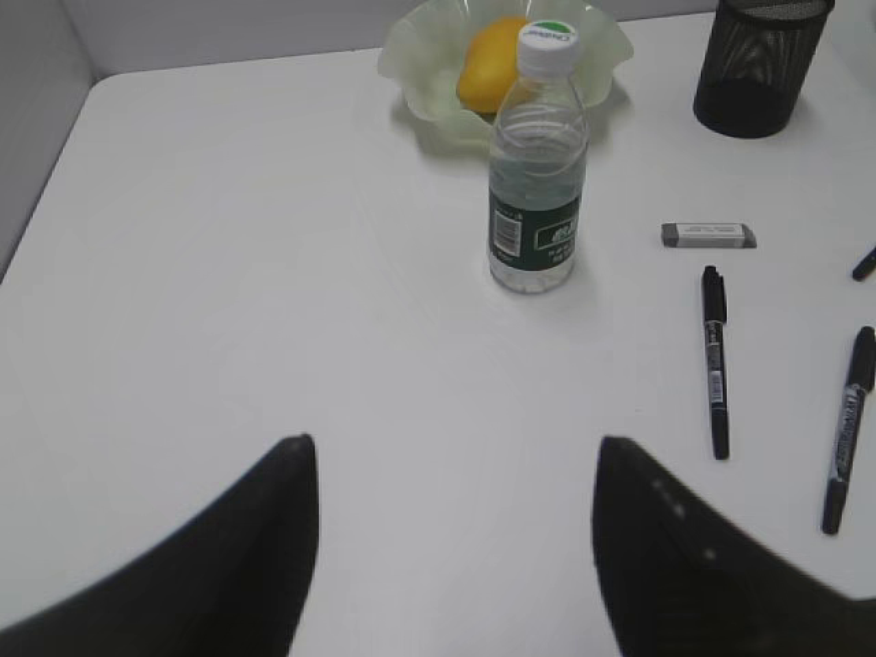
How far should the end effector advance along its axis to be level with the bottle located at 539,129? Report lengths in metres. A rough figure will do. 0.28 m
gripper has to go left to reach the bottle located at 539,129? no
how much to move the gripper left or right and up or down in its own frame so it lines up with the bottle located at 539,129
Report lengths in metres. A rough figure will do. right 0.05 m; up 0.03 m
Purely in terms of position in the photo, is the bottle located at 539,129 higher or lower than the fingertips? higher
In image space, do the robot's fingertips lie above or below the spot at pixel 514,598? above
